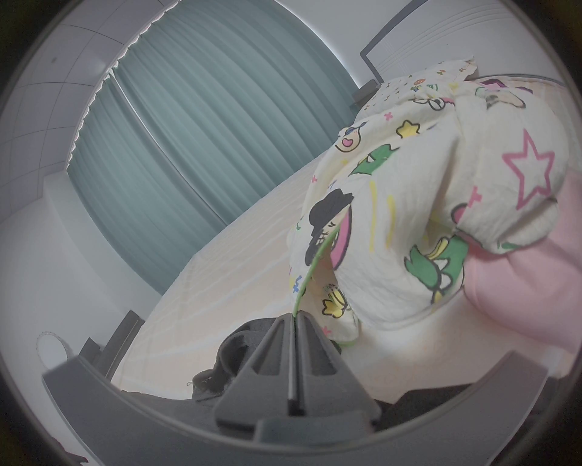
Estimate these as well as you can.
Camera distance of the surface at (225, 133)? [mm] 1107 mm
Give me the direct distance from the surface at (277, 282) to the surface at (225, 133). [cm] 138.6 cm
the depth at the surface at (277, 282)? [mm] 176 mm
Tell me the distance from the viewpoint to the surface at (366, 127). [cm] 11.1 cm
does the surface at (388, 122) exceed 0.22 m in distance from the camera nope
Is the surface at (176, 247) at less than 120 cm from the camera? nope
